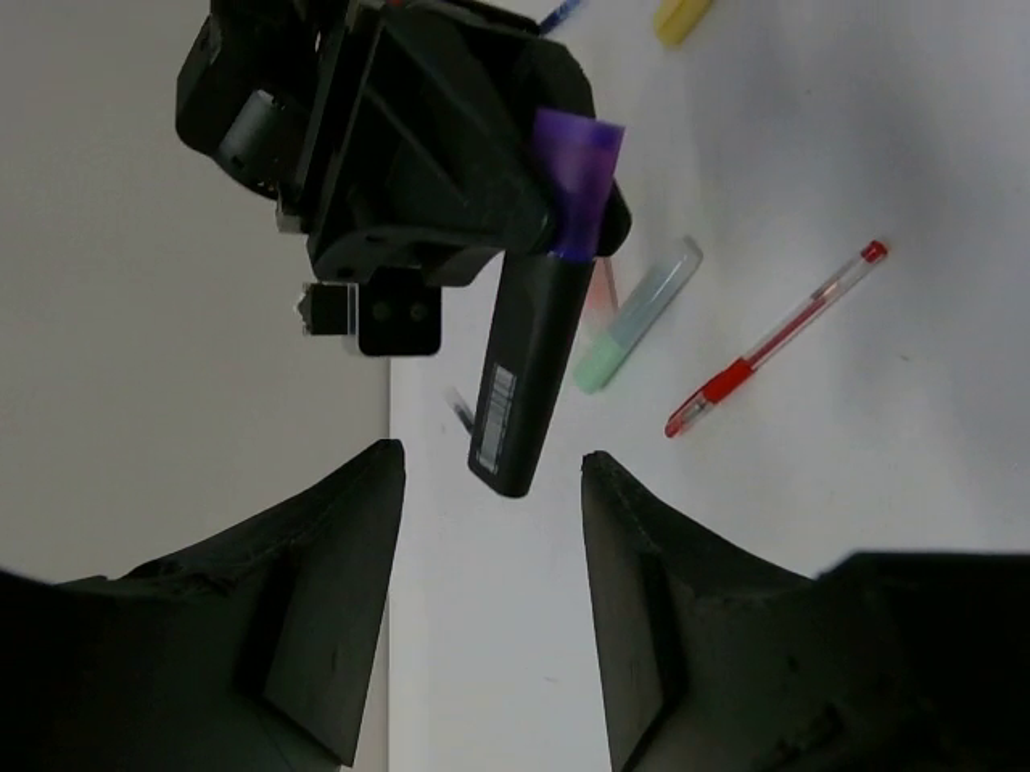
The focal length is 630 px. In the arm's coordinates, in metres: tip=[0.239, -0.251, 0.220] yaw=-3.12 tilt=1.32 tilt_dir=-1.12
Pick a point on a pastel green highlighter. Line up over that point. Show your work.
Pastel green highlighter: at (663, 282)
Where the gripper would land: (933, 487)
Error right in the image ~ -0.128 m
Error up in the image ~ 0.125 m
Image right, in the arm's axes = (cos(yaw), sin(yaw)) = (cos(-3.12), sin(-3.12)) = (-1.000, -0.022)
Image up, in the arm's axes = (-sin(yaw), cos(yaw)) = (0.022, -1.000)
Move = error right * image right + error up * image up = -0.128 * (-1.000, -0.022) + 0.125 * (0.022, -1.000) = (0.131, -0.122) m
Target = tip + move = (0.239, -0.251) + (0.131, -0.122) = (0.370, -0.373) m
Length of the move = sqrt(0.131**2 + (-0.122)**2) = 0.179 m
Lined up to begin with (within 0.02 m)? 0.179 >= 0.02, so no
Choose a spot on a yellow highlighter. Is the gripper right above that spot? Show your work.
Yellow highlighter: at (673, 28)
Where the gripper would land: (933, 487)
Error right in the image ~ -0.107 m
Error up in the image ~ 0.283 m
Image right, in the arm's axes = (cos(yaw), sin(yaw)) = (cos(-3.12), sin(-3.12)) = (-1.000, -0.022)
Image up, in the arm's axes = (-sin(yaw), cos(yaw)) = (0.022, -1.000)
Move = error right * image right + error up * image up = -0.107 * (-1.000, -0.022) + 0.283 * (0.022, -1.000) = (0.113, -0.281) m
Target = tip + move = (0.239, -0.251) + (0.113, -0.281) = (0.352, -0.532) m
Length of the move = sqrt(0.113**2 + (-0.281)**2) = 0.303 m
Lined up (within 0.02 m)? 0.303 >= 0.02, so no
